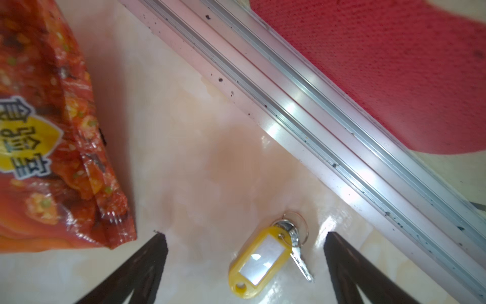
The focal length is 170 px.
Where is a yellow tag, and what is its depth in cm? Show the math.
Position in the image: (265, 255)
Opposite edges: (233, 292), (286, 231)
Span in the image = sqrt((286 - 233)^2 + (292 - 231)^2) = 81 px
Actual span: about 5.0 cm
Depth = focal length * actual span / span in the image = 170 * 5.0 / 81 = 10.5 cm
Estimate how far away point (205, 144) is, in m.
0.11
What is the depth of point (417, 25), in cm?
7.5
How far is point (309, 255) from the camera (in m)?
0.11
